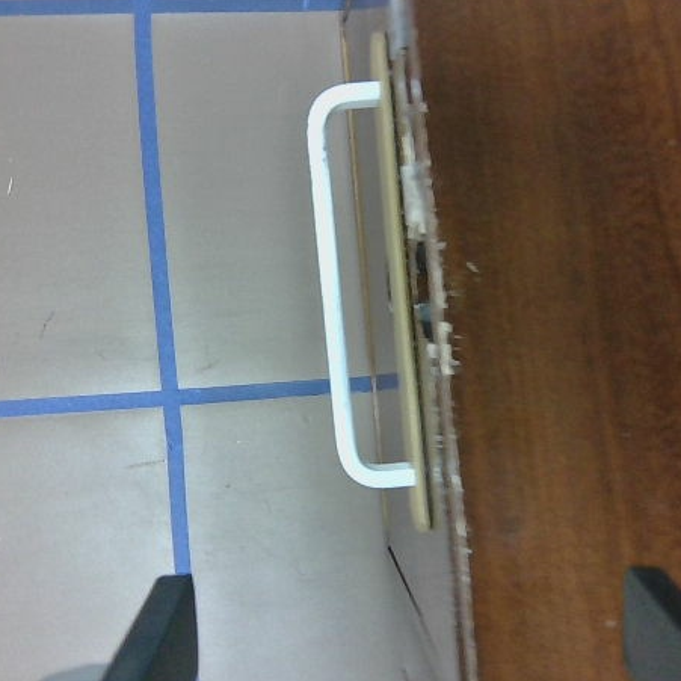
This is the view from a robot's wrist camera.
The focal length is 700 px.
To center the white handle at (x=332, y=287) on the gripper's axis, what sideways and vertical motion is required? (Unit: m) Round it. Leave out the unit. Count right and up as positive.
(-0.02, 0.06)
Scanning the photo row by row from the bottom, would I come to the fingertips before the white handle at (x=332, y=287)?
yes
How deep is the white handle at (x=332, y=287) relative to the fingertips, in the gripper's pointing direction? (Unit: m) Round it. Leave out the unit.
0.13
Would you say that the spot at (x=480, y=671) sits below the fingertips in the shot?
yes
